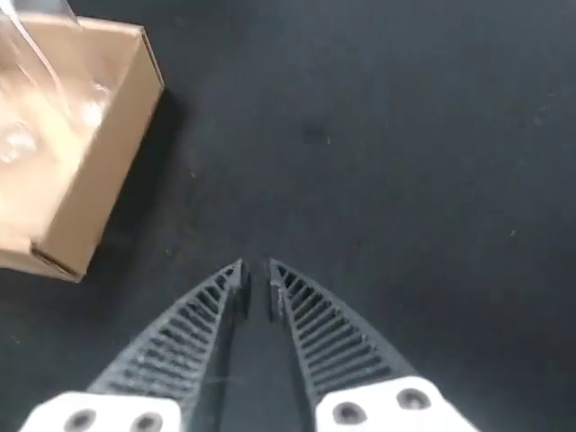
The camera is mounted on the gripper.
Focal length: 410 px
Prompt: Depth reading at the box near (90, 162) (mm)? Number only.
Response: 222

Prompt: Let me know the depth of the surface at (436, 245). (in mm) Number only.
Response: 235

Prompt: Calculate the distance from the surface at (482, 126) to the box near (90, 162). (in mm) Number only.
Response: 241

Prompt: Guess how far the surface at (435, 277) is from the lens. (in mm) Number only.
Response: 227

